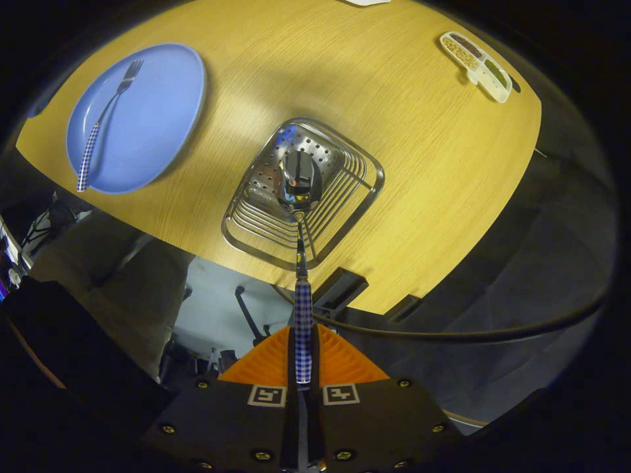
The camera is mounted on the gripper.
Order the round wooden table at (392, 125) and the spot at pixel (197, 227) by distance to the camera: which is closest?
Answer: the round wooden table at (392, 125)
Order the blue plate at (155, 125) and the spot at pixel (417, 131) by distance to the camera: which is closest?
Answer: the blue plate at (155, 125)
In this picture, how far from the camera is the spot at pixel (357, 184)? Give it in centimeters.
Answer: 22.7cm
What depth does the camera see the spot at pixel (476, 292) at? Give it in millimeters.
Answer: 502mm
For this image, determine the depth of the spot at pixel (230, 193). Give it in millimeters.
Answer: 218mm
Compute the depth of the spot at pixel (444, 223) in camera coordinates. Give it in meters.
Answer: 0.283m
